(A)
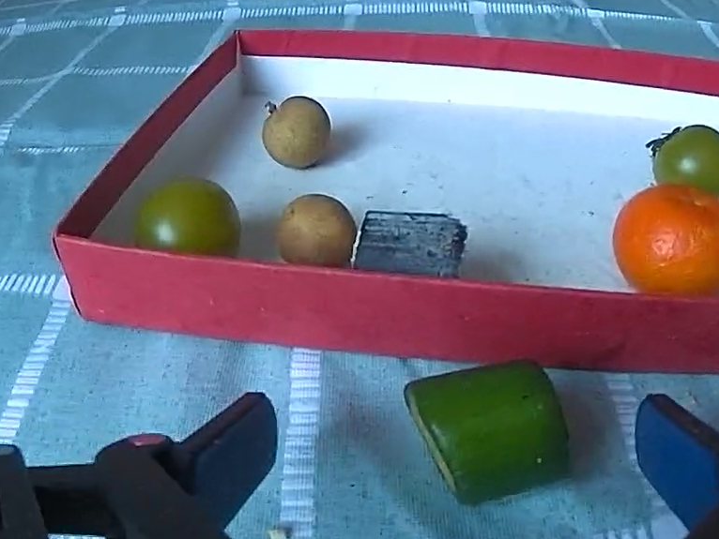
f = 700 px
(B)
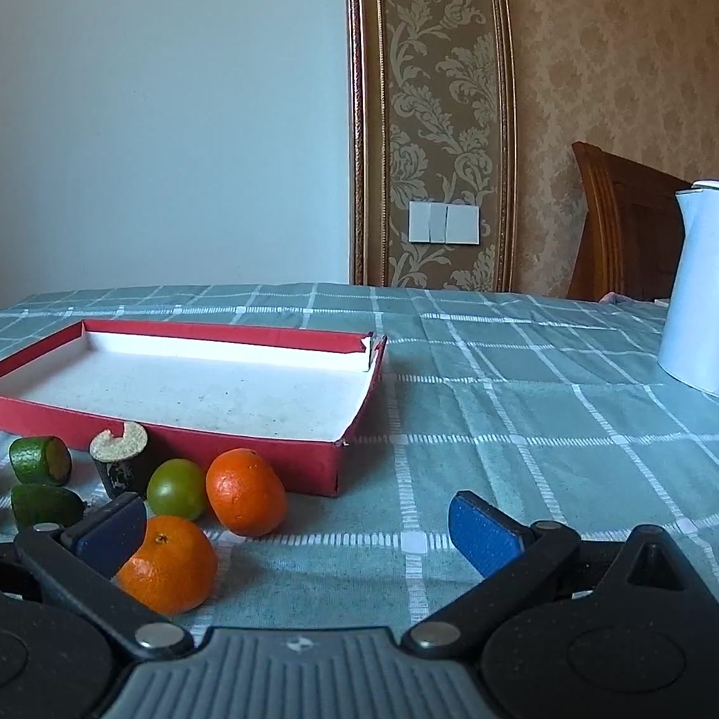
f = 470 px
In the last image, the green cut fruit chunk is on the left.
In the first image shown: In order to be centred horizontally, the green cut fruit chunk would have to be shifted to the left.
